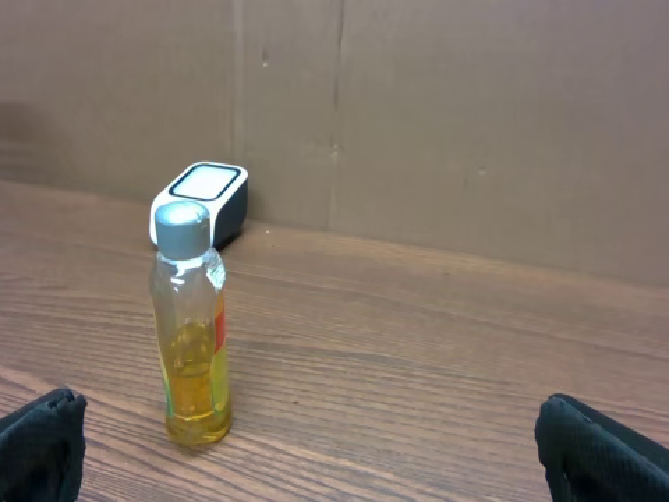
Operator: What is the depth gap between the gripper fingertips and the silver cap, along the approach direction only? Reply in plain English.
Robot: Along where the gripper points, the separation between its tips and the silver cap is 16.6 cm.
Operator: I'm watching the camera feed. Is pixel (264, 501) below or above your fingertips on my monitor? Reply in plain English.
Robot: Pixel (264, 501) appears below the fingertips in the photo.
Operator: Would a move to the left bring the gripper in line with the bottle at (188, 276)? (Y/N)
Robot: Y
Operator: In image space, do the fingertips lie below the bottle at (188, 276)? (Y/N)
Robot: Y.
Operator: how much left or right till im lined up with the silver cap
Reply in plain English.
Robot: Measured sideways from the fingers, the position of the silver cap is 8.0 cm left.
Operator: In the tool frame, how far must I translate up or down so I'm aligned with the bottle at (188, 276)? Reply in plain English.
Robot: The TCP, moving up or down in the gripper frame to center on the bottle at (188, 276), needs to go 5.3 cm down.
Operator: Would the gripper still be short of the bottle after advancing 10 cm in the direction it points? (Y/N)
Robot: Y
